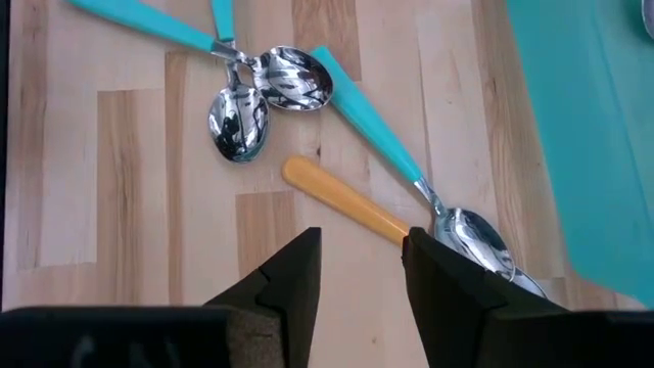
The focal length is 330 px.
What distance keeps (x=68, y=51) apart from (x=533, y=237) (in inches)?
13.35

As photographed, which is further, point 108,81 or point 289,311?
point 108,81

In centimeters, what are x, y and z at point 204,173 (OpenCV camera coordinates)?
(-8.3, -0.8, 21.6)

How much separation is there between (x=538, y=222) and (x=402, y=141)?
111 millimetres

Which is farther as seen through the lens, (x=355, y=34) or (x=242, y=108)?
(x=355, y=34)

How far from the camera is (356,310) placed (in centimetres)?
21.3

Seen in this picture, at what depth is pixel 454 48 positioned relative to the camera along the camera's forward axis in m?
0.240

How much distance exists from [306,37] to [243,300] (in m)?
0.212

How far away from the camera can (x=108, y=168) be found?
212 millimetres

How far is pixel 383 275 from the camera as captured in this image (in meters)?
0.217

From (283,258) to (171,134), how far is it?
17.4cm

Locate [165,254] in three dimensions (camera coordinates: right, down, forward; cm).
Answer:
(-10.6, 4.3, 20.9)

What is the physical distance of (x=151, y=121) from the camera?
0.713ft

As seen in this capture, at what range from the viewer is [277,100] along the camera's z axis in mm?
213

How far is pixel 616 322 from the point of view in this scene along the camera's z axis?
1.37 inches

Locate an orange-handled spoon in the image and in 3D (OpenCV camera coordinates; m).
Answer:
(342, 204), at (0.007, 0.012, 0.214)

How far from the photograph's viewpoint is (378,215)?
0.702 feet

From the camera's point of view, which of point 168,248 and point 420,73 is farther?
point 420,73
